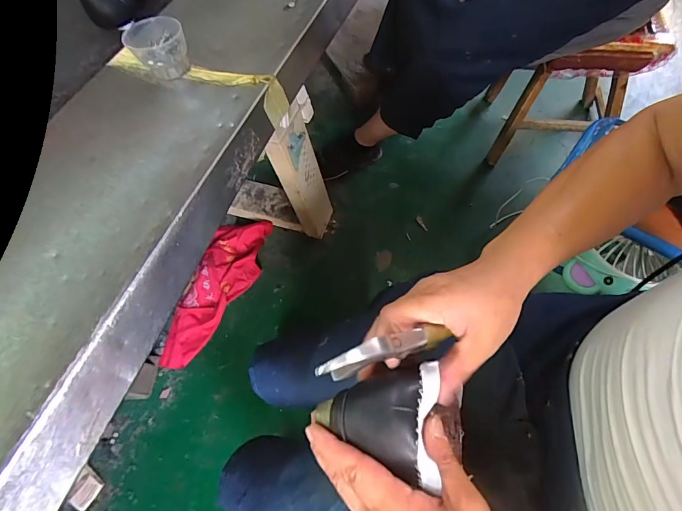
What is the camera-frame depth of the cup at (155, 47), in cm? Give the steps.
Edge pixels: (123, 47), (187, 47)
True span parallel to the image plane ≈ 7.7 cm
Span in the image = 187 - 123 = 64 px
Focal length ≈ 390 px
Distance from the camera = focal length * true span / span in the image = 390 * 7.7 / 64 = 46.9 cm
